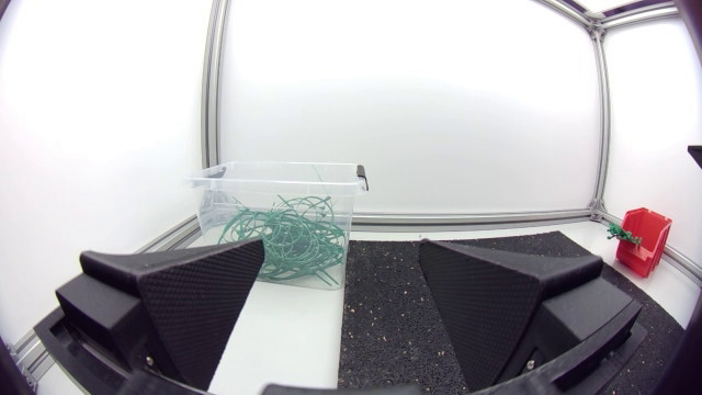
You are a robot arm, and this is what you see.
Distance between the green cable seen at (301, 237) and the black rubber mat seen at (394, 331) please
around 0.180 metres
